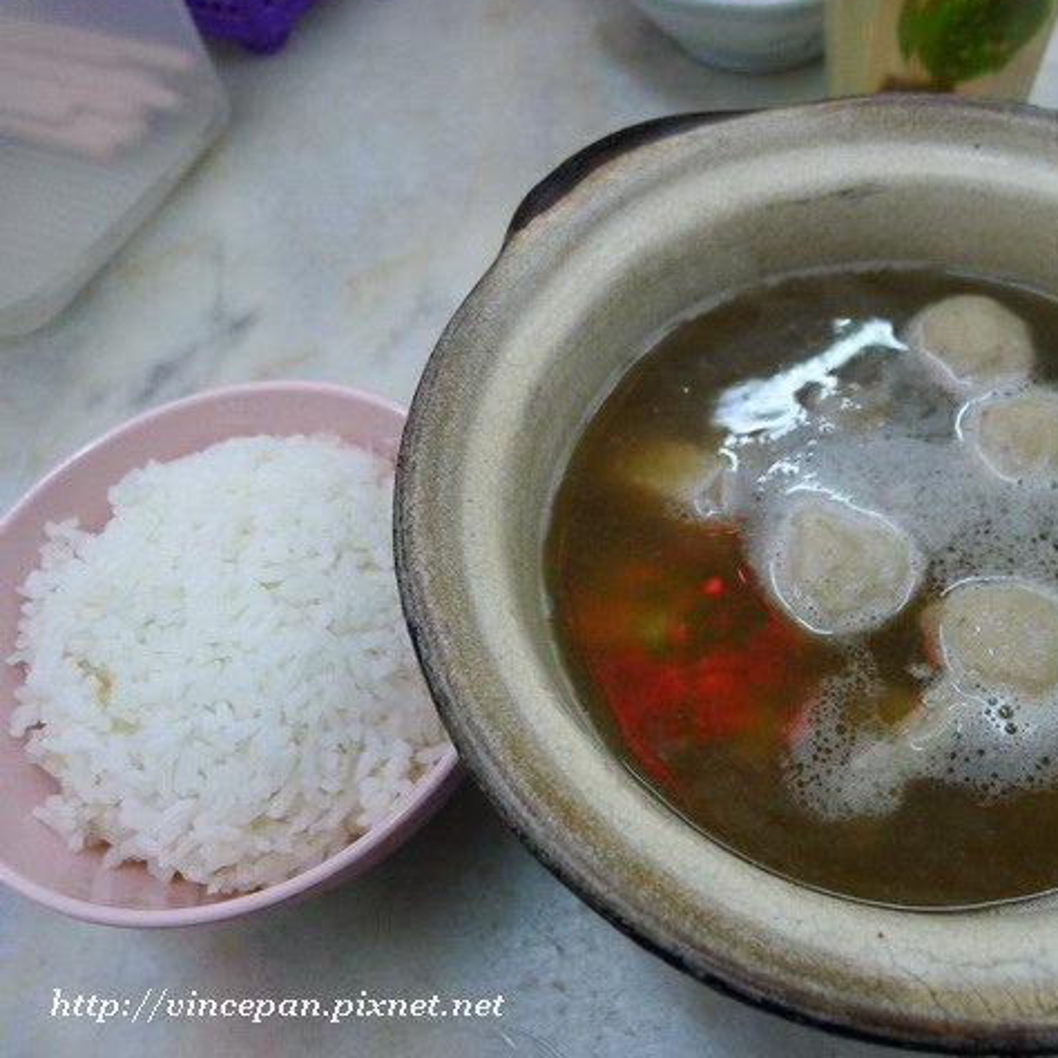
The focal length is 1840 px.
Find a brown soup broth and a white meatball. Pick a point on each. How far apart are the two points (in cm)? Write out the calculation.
Brown soup broth: pixel (762, 670), depth ≈ 38.5 cm
White meatball: pixel (840, 565), depth ≈ 39.0 cm
Gap across the image ≈ 2.8 cm
Depth gap = 39.0 - 38.5 = 0.5 cm
Distance = √(gap across the image² + depth gap²) = √(2.8² + 0.5²) = 2.8 cm
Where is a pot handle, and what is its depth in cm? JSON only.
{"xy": [601, 159], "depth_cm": 39.9}
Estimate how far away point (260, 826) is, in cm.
40.0
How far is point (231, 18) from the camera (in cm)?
57.4
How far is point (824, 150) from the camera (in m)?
0.413
